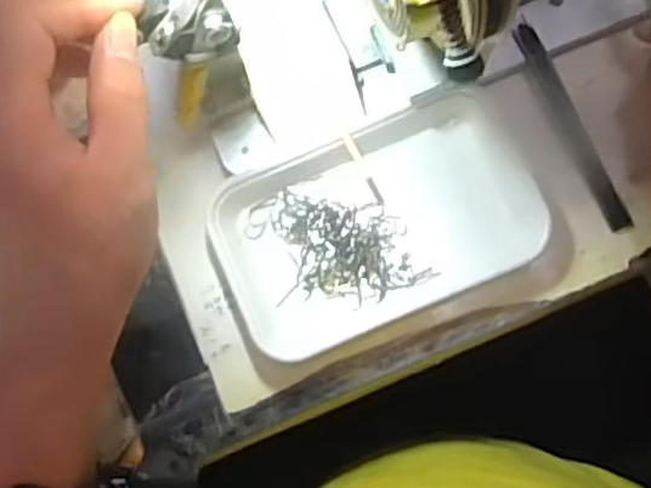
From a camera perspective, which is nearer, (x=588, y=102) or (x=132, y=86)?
(x=132, y=86)

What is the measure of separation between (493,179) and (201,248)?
0.172m

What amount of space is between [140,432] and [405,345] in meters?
0.158

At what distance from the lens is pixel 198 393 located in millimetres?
429

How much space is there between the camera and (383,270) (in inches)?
16.87

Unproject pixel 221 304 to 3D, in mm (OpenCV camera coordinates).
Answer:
(-60, 35, 435)

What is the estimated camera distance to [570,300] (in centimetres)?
42.7

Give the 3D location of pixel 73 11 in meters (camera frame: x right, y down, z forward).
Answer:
(-0.096, -0.089, 0.289)

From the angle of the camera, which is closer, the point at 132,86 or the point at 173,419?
the point at 132,86

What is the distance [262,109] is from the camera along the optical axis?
0.411 m

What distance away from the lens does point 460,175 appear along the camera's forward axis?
43.1 centimetres

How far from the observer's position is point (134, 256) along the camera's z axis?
31.2cm

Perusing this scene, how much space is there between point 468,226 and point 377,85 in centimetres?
9.5

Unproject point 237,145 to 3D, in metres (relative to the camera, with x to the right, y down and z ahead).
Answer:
(-0.050, -0.056, 0.428)

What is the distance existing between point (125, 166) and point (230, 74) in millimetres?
137

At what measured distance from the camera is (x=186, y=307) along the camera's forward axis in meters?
0.433

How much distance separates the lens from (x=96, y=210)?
289mm

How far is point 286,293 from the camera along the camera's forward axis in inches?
16.85

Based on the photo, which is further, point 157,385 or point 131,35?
point 157,385

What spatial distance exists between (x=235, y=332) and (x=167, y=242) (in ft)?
0.215

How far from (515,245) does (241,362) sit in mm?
167
